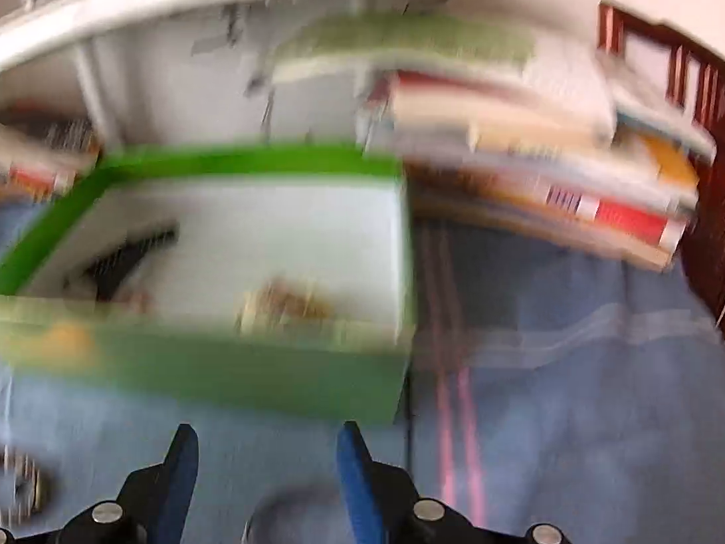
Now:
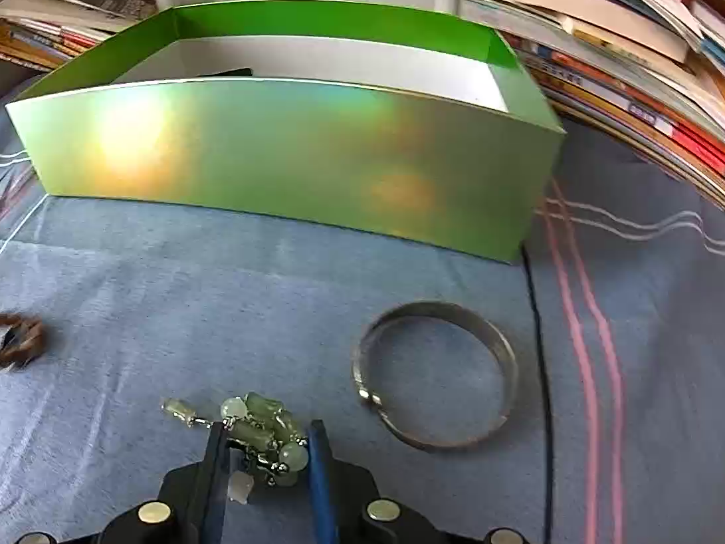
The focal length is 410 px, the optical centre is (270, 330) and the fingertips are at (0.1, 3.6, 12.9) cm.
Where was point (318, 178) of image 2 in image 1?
[215, 382]
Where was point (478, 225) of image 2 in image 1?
[353, 407]
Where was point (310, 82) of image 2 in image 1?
[203, 320]
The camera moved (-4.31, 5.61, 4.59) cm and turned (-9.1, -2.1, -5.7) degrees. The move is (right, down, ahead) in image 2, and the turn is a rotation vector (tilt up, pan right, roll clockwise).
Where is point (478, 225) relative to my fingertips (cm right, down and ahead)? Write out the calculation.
Match in image 1: (353, 407)
Lens distortion: too large to triangulate
Depth ≈ 15.6 cm
Right of the camera ≈ 8.9 cm
Down from the camera ≈ -4.5 cm
From the fingertips = (right, down, depth) - fingertips = (8.9, -4.5, 15.6) - (0.1, 3.6, 12.9) = (8.8, -8.1, 2.7) cm
Between the fingers? no
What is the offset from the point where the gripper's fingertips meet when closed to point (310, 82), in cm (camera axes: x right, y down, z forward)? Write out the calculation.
Match in image 1: (203, 320)
Lens distortion: too large to triangulate
Depth ≈ 12.8 cm
Right of the camera ≈ 1.4 cm
Down from the camera ≈ -9.0 cm
From the fingertips = (right, down, depth) - fingertips = (1.4, -9.0, 12.8) - (0.1, 3.6, 12.9) = (1.3, -12.6, -0.1) cm
Between the fingers? no
